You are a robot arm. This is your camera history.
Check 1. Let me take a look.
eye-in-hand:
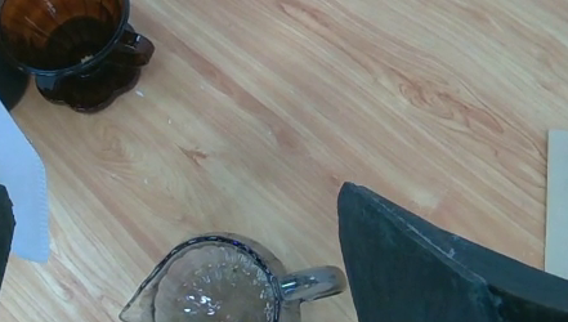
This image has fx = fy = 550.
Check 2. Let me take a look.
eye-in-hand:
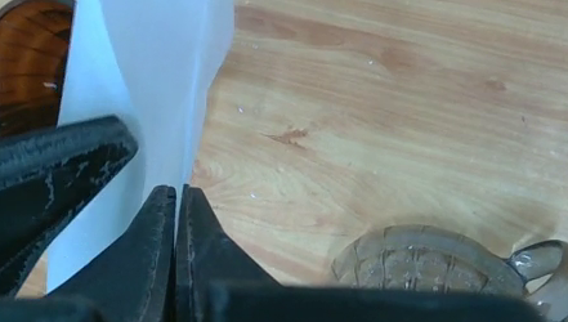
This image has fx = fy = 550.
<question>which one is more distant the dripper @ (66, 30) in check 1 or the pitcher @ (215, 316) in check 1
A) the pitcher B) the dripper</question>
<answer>B)</answer>
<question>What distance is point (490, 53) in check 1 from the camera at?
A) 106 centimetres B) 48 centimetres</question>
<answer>B)</answer>
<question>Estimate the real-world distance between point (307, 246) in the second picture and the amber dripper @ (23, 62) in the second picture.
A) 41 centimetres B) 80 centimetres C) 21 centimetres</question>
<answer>C)</answer>
